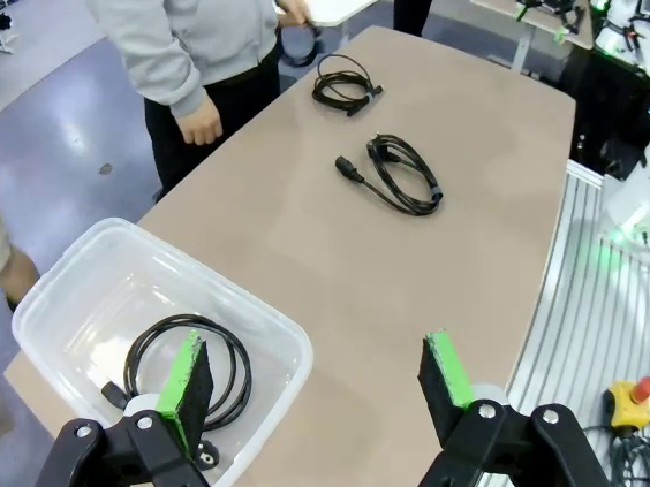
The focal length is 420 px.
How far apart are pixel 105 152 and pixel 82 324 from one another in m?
1.856

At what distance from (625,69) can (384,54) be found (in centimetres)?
131.2

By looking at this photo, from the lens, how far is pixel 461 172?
0.716m

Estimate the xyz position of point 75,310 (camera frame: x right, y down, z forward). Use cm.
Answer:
(-33.0, 8.9, 48.3)

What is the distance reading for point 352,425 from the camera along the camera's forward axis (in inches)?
18.24

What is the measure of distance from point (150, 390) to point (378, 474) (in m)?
0.295

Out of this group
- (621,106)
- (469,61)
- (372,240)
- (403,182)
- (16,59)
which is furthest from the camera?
(16,59)

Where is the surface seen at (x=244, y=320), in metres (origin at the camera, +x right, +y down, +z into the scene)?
(-0.090, 0.087, 0.460)

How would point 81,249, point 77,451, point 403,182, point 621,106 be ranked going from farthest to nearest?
point 621,106 > point 403,182 > point 81,249 > point 77,451

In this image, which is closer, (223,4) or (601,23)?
(223,4)

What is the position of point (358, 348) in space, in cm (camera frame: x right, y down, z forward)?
(4.4, 13.4, 52.2)

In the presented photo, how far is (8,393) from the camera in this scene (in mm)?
1258

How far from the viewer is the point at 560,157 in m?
0.761

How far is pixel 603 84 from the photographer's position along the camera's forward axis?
1.517 metres

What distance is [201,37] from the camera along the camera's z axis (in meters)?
0.732

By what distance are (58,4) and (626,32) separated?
17.817 ft

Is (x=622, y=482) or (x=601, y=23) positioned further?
(x=601, y=23)

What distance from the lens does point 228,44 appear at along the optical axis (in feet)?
2.539

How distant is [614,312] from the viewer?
2.346ft

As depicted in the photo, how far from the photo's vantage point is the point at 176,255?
462 mm

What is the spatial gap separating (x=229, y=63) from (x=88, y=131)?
1.791m

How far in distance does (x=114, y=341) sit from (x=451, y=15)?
11.328ft

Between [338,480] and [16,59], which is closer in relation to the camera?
[338,480]
